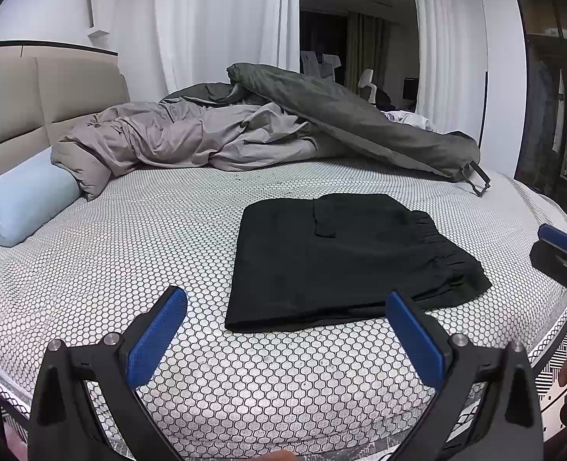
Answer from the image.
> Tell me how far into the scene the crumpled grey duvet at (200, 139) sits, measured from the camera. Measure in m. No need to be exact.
0.72 metres
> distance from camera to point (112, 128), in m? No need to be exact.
0.66 metres
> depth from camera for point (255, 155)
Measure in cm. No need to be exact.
71 centimetres
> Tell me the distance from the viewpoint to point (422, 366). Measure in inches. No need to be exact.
3 inches
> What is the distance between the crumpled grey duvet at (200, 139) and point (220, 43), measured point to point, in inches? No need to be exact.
68 inches
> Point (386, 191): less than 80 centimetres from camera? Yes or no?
yes
